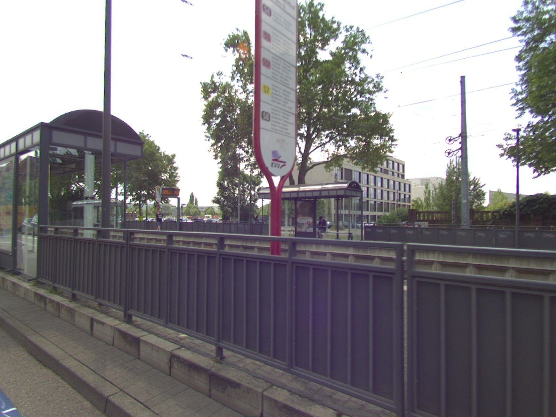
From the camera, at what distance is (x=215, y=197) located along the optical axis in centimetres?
5364

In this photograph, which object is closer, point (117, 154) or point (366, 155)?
point (117, 154)

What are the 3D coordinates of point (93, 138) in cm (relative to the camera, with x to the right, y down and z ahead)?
(-333, -123, 605)

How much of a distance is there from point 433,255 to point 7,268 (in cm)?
1179

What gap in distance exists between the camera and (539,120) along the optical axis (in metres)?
19.1

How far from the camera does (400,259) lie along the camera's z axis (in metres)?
12.4

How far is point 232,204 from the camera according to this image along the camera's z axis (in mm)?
52448

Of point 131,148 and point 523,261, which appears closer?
point 131,148

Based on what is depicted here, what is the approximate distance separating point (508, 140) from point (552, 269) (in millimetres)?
14355

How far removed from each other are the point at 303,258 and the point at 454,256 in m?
5.76

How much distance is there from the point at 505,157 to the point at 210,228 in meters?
19.6

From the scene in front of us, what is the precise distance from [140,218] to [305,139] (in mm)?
27665

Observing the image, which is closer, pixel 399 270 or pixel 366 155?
pixel 399 270

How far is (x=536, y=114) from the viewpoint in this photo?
64.2 feet

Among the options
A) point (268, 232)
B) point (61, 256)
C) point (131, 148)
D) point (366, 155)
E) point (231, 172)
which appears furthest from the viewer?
point (366, 155)

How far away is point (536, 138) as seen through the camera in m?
21.0

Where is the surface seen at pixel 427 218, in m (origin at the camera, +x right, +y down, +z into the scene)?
(13.99, 0.92, 33.66)

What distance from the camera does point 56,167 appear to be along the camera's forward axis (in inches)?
381

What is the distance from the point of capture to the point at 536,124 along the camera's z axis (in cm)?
1979

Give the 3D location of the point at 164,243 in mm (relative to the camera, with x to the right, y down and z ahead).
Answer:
(-7113, 2121, 21325)

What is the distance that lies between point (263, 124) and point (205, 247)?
55.8ft

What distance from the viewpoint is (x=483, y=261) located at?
11.0 meters

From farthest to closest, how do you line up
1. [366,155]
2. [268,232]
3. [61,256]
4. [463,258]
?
1. [366,155]
2. [268,232]
3. [463,258]
4. [61,256]
